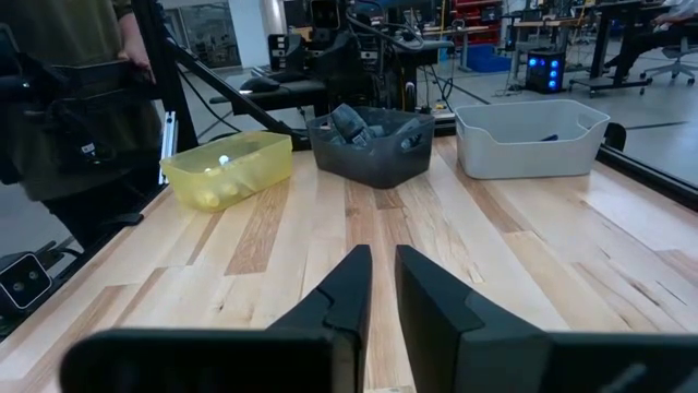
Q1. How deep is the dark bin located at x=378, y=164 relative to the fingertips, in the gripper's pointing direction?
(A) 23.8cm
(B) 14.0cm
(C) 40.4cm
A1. C

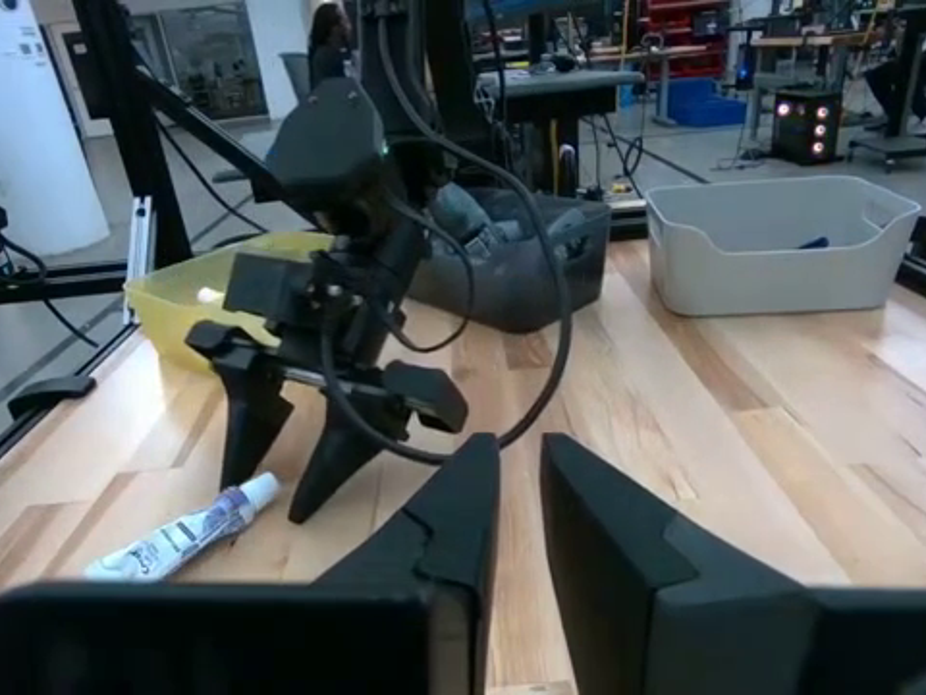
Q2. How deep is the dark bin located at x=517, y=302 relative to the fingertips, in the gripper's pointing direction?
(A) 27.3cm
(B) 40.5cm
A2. B

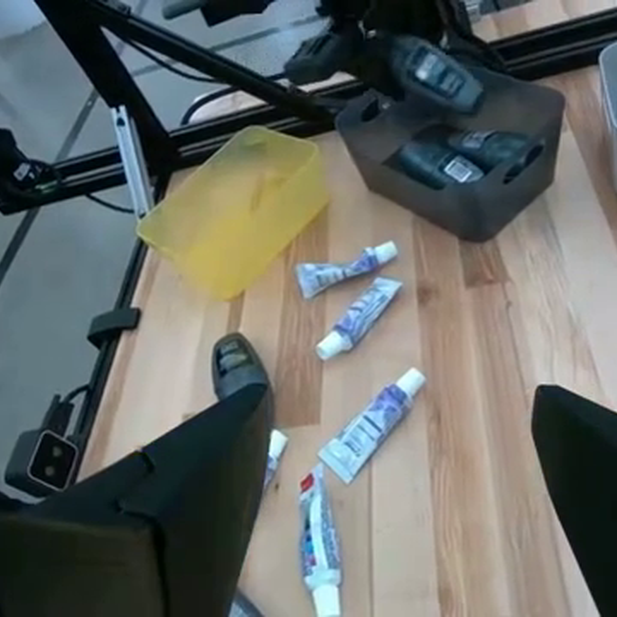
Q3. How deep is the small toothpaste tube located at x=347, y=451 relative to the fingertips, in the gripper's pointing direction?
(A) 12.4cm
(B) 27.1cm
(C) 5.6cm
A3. B

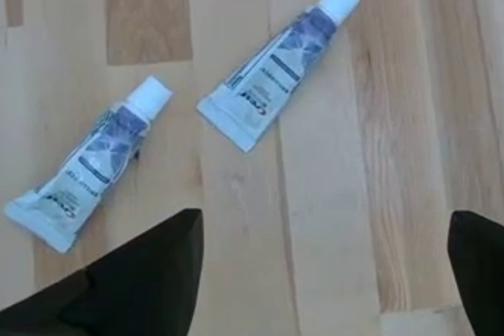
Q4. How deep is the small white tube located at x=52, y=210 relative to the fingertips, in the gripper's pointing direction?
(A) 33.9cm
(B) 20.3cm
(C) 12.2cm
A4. C

